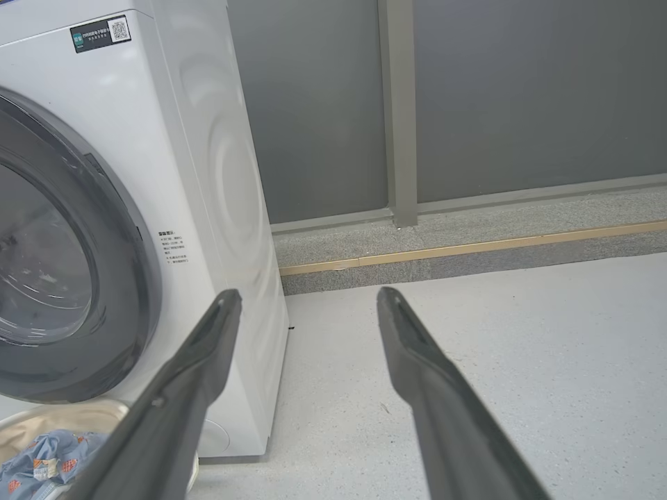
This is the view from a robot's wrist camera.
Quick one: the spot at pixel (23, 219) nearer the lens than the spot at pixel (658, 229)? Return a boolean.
True
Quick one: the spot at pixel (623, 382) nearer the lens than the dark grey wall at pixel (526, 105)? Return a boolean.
True
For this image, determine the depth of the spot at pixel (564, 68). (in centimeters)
123.1 cm
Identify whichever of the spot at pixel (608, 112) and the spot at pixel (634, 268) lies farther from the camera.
The spot at pixel (608, 112)
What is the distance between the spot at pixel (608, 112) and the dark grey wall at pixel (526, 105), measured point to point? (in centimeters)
31.1 cm
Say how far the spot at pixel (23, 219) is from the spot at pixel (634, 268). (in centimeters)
152.0 cm
